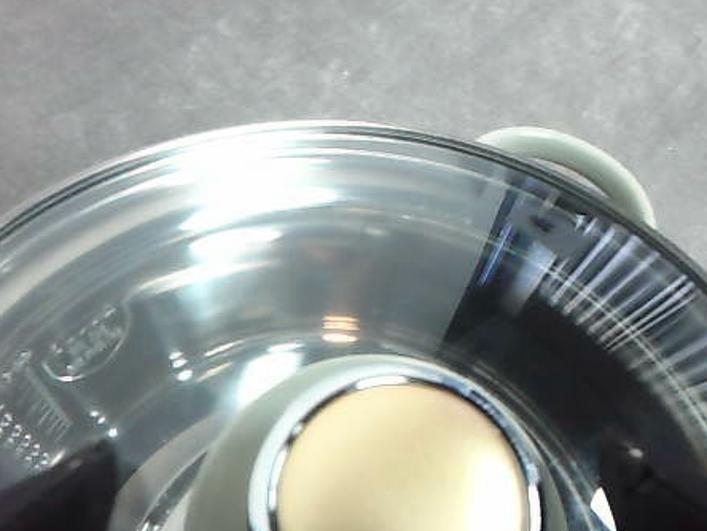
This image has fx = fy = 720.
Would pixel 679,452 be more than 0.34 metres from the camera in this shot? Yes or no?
No.
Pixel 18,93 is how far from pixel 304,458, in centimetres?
About 33.7 centimetres, straight-line.
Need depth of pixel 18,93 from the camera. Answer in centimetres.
It's 38.1 centimetres away.
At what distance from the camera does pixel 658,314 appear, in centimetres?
Roughly 19.3 centimetres from the viewpoint.
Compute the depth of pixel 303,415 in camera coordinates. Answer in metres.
Somewhere near 0.116 metres.
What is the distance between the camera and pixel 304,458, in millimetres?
Looks like 111 millimetres.
